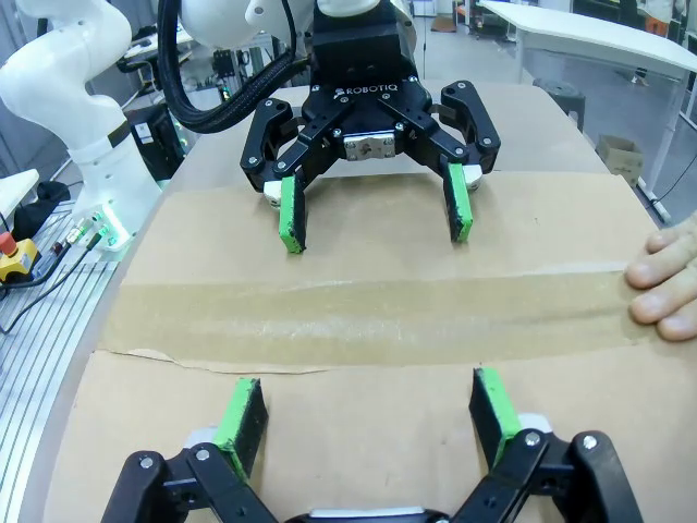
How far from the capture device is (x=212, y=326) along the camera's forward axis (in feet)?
0.560

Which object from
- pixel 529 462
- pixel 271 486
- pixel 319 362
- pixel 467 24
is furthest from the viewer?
pixel 467 24

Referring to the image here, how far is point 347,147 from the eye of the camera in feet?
0.758

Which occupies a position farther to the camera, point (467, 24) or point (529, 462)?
point (467, 24)

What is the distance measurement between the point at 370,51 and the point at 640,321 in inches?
8.21

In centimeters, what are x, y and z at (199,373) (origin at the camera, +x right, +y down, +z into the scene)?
(-6.3, 4.4, 15.5)

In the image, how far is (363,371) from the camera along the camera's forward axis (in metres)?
0.152

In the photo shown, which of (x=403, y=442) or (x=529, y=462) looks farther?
(x=403, y=442)

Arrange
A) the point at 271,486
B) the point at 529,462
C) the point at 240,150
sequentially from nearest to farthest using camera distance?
1. the point at 529,462
2. the point at 271,486
3. the point at 240,150

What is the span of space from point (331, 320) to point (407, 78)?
0.166m

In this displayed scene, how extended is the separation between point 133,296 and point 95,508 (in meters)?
0.109

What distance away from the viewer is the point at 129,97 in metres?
2.955

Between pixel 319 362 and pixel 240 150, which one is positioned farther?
pixel 240 150

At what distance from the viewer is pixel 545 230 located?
0.194 m

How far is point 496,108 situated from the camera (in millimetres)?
565

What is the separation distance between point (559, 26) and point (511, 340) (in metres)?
1.508

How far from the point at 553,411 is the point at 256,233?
0.170 meters

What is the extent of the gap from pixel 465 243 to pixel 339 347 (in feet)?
0.314

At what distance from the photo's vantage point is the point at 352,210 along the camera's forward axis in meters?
0.238

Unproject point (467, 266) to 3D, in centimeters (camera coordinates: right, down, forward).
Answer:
(6.1, -0.2, 19.9)

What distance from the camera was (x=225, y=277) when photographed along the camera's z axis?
191 millimetres

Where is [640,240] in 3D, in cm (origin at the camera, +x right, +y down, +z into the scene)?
(17.8, -1.8, 19.6)

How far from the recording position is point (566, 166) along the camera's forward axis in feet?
1.455
